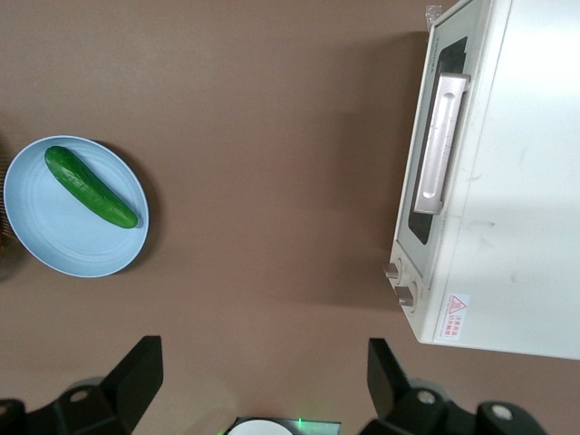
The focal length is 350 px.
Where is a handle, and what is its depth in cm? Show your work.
Position in the image: (451, 85)
Opposite edges: (425, 213), (454, 74)
Size in pixels = √((454 − 425)² + (213 − 74)²) = 142 px
True size ≈ 13.3 cm
Distance = focal length × true size ÷ size in pixels = 350 × 13.3 ÷ 142 = 32.8 cm
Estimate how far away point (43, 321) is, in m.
0.621
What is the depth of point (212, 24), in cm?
48.7
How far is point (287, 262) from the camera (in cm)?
57.7
